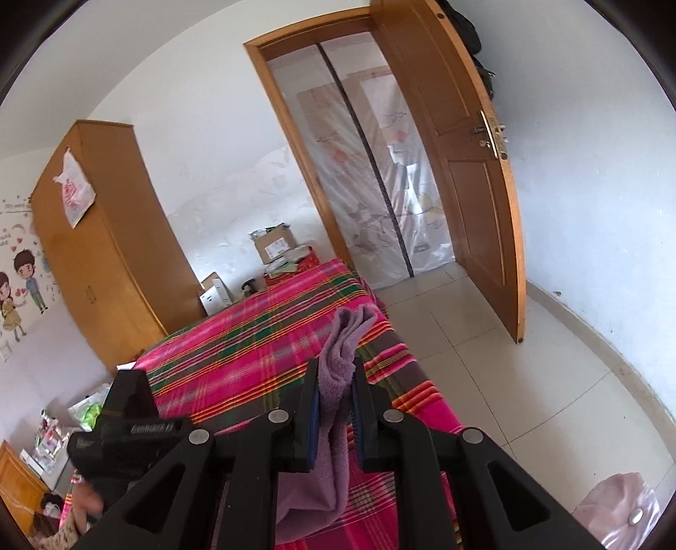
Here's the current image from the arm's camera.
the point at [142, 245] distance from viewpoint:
1.15 m
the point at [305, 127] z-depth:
1.49 m
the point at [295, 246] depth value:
1.51 m
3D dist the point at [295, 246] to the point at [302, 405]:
1.48 m
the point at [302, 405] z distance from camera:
0.08 m
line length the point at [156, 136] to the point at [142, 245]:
0.80 m
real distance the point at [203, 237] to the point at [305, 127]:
1.02 m
